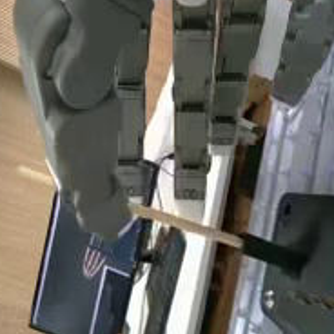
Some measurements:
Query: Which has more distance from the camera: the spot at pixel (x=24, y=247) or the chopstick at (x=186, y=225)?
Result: the spot at pixel (x=24, y=247)
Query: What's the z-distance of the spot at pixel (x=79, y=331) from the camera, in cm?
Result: ~88.1 cm
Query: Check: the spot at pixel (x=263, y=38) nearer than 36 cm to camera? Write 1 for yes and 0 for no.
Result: 0
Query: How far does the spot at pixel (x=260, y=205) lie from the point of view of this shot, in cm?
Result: ~23.0 cm
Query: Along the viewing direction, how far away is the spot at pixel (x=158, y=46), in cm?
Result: ~274.5 cm
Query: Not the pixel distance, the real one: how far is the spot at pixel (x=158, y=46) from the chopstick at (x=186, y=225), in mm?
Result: ~2785 mm
